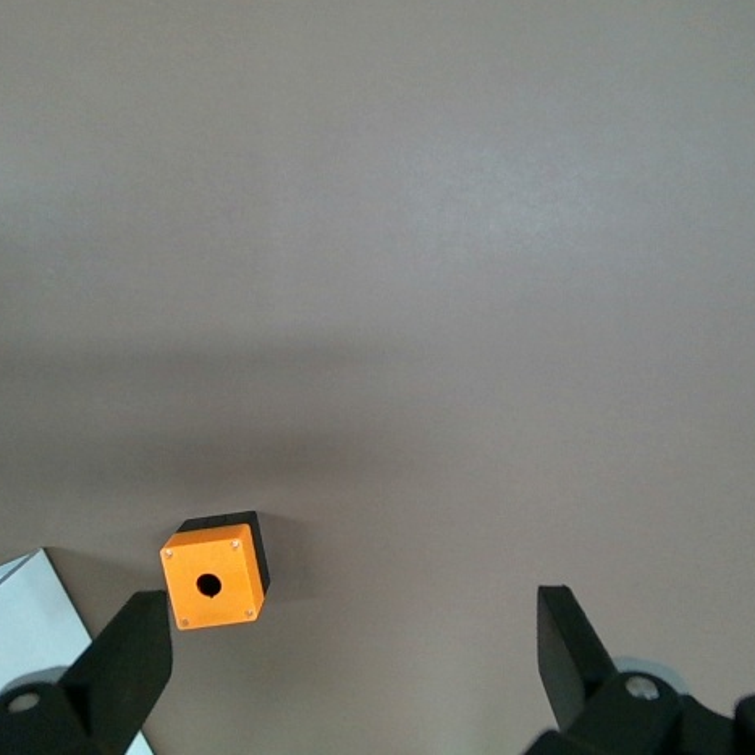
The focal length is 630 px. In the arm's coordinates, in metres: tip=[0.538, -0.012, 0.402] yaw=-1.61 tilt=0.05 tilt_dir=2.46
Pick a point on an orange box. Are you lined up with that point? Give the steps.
Orange box: at (214, 560)
Going straight down, the gripper lands at: (392, 365)
Offset right in the picture: about -0.153 m
Offset up in the picture: about -0.158 m
Picture right, in the arm's axes = (cos(yaw), sin(yaw)) = (cos(-1.61), sin(-1.61)) = (-0.039, -0.999)
Picture up, in the arm's axes = (-sin(yaw), cos(yaw)) = (0.999, -0.039)
Move = offset right * picture right + offset up * picture up = -0.153 * (-0.039, -0.999) + (-0.158) * (0.999, -0.039) = (-0.152, 0.159) m
Target = tip + move = (0.538, -0.012) + (-0.152, 0.159) = (0.386, 0.147) m
Length of the move = sqrt((-0.152)^2 + 0.159^2) = 0.220 m
Lined up (within 0.02 m)? 0.220 >= 0.02, so no
